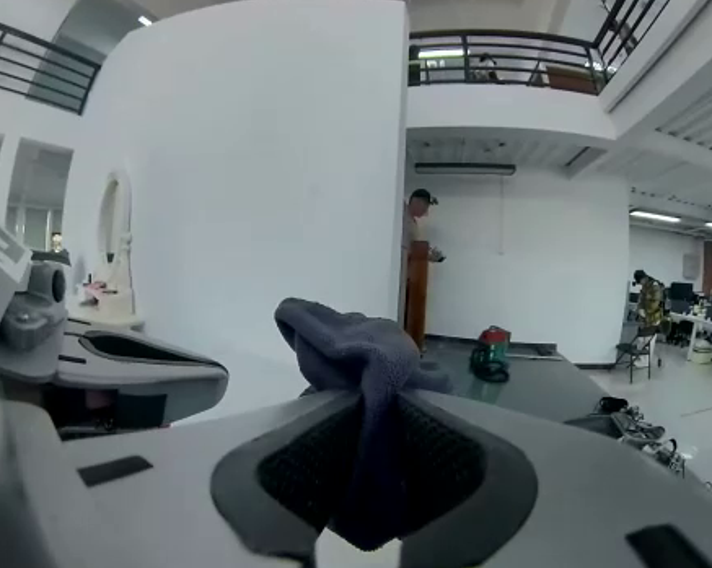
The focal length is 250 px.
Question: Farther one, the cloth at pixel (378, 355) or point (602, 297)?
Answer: Probably point (602, 297).

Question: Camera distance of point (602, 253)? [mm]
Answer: Depth: 2300 millimetres.

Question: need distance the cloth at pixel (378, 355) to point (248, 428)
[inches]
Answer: Around 2.3 inches.

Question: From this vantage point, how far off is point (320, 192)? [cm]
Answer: The camera is 68.7 centimetres from point (320, 192).

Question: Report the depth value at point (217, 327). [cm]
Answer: The depth is 87.2 centimetres.

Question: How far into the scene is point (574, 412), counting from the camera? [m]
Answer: Depth: 1.367 metres.

